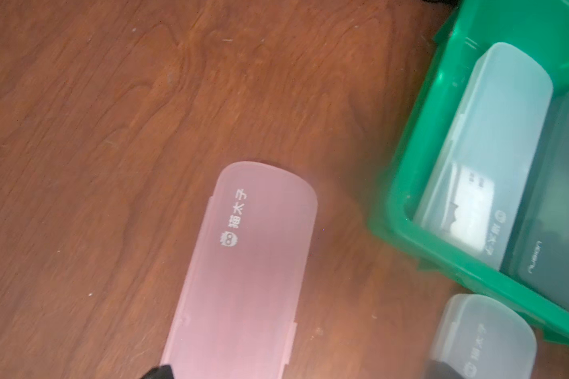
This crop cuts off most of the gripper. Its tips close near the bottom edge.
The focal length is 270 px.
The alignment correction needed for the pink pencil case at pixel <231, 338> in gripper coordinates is 0.045 metres left and 0.053 metres down.
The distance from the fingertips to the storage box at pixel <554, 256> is 0.242 metres.
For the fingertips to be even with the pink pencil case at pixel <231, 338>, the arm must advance 0.061 metres.
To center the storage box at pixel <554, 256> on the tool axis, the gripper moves 0.207 metres right and 0.035 metres down.
